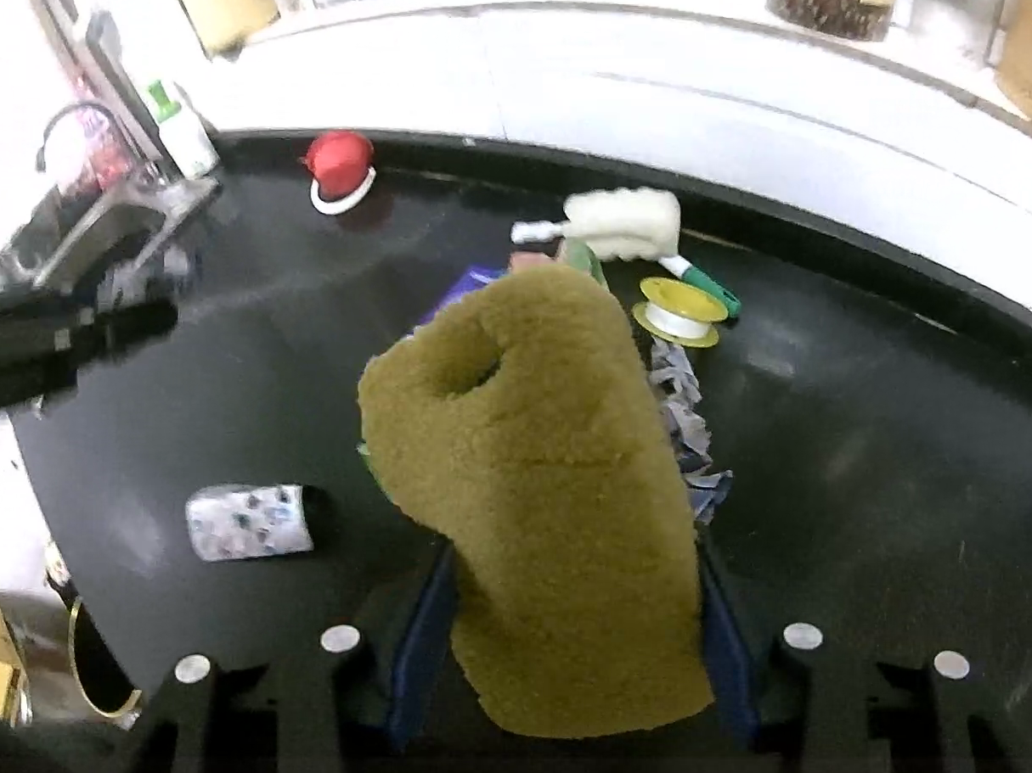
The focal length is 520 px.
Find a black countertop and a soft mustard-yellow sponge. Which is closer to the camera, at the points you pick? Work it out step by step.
Black countertop: pixel (910, 467), depth ~ 27.2 cm
Soft mustard-yellow sponge: pixel (544, 483), depth ~ 10.1 cm
Compare the depths: 10.1 < 27.2
Closer to the camera: soft mustard-yellow sponge
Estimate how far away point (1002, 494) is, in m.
0.253
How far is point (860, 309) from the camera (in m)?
0.332
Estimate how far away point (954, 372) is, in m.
0.299
